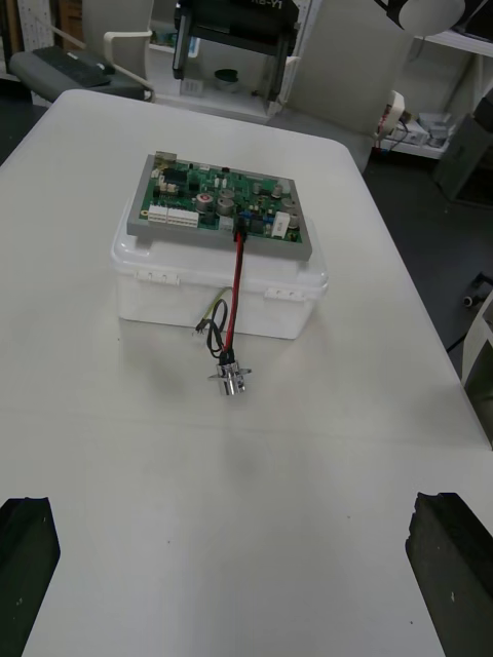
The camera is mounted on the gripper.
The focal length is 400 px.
What distance separates the spot at pixel (143, 300) from the camera?
47.5 cm.

Length of the straight line joining the spot at pixel (137, 355) and the spot at pixel (198, 569)?
23.7 cm.

Need depth of the spot at pixel (263, 489) from the camera.
39.6 cm.

Estimate how far the spot at pixel (334, 230) lies from the spot at pixel (263, 489) in the physical scene.
53.7 cm.

how about the spot at pixel (261, 598), is it farther than 60 cm from the camera
(yes/no)
No.

